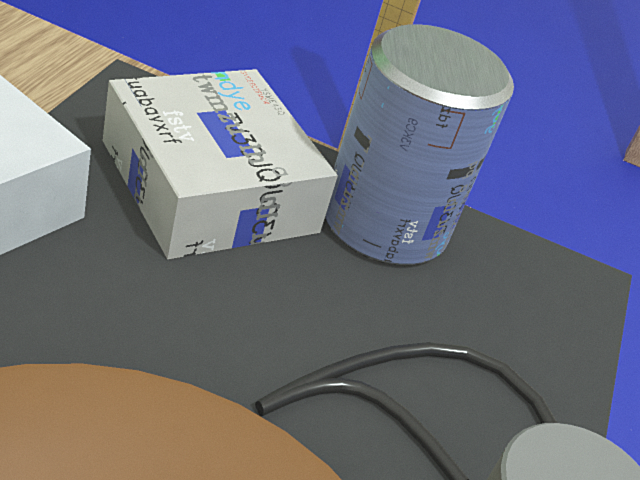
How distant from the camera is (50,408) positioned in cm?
37.2

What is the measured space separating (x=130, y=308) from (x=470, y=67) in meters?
0.203

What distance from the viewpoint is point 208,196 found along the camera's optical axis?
1.498ft

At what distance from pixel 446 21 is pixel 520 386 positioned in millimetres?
2189

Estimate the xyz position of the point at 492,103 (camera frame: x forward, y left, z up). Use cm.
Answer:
(45.1, -8.2, 6.5)

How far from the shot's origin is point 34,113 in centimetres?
46.3

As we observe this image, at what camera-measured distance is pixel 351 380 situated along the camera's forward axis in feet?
1.421

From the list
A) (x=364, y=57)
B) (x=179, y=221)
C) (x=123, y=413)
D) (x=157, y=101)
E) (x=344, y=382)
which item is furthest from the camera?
(x=364, y=57)

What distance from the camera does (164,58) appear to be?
2.061m

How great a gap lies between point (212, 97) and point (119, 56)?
0.387 ft

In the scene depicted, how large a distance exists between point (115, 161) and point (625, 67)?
230.7 centimetres

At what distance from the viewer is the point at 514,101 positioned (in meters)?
2.287

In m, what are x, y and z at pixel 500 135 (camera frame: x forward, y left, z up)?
(2.151, -0.412, 0.238)

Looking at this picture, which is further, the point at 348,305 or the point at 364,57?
the point at 364,57

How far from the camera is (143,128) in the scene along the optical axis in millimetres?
481

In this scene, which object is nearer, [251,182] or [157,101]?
[251,182]

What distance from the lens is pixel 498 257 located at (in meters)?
0.539

